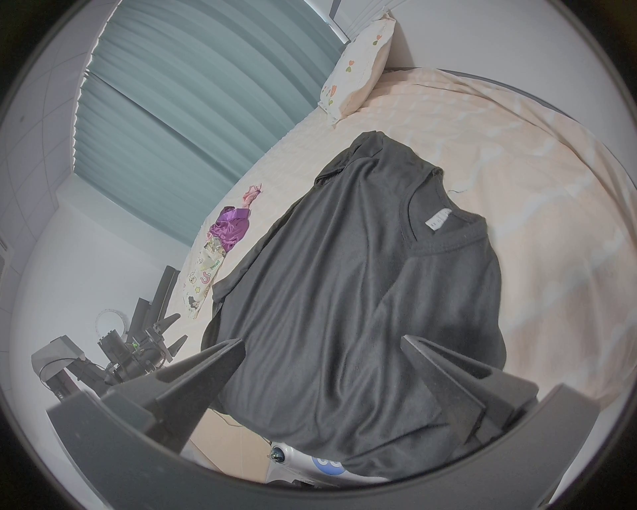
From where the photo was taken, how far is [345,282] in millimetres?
205

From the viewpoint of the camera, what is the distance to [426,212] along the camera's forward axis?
0.177 m

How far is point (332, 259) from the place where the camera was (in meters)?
0.237

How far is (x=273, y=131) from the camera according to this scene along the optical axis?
4.268 feet

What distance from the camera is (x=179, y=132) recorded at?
3.734 feet

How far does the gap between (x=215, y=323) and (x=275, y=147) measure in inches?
41.69

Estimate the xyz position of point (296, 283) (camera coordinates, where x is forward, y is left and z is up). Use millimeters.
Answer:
(263, 33, -43)

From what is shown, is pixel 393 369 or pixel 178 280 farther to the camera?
pixel 178 280

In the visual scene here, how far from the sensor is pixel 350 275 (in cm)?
20.5

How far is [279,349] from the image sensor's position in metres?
0.222

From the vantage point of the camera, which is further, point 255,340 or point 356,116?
point 356,116

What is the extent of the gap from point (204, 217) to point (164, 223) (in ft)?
2.676

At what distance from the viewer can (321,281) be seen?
232 mm

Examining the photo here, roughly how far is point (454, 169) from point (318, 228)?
0.217 metres

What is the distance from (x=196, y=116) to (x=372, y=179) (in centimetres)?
180.0

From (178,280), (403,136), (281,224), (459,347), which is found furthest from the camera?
(178,280)

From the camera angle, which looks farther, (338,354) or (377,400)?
(338,354)

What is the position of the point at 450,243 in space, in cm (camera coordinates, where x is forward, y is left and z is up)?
(10.7, -9.7, 0.8)

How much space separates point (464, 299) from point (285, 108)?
5.493 ft

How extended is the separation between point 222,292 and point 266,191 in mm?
388

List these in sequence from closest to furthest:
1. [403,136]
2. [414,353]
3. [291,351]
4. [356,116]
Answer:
[414,353] → [291,351] → [403,136] → [356,116]

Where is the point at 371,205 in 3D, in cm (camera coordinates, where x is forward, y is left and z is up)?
(22.9, -7.4, 6.9)

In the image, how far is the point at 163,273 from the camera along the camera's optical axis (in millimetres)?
2098
